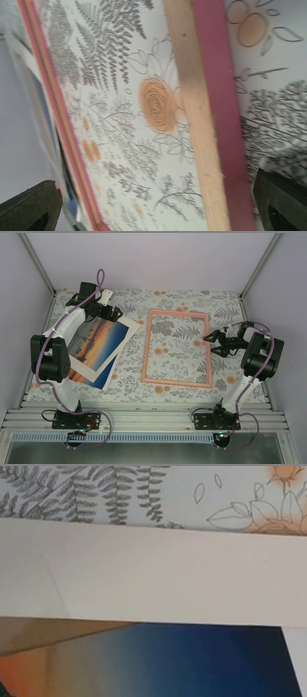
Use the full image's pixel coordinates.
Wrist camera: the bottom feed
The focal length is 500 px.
Can you tell if the spot at pixel column 251, row 542 is more than 400 mm away from the camera?

No

Depth estimate for the mat at column 102, row 577, please. Measure in mm. Leave out the unit.

261

what is distance of the spot at pixel column 264, row 599 to the camera
Measure in mm. Leave out the unit.

257

Depth estimate for the spot at pixel column 35, row 589, please. Measure in mm. Leave out the unit.

262

Could you estimate how far the spot at pixel column 172, row 489 is from the camera in mm? Leave out the unit.

277

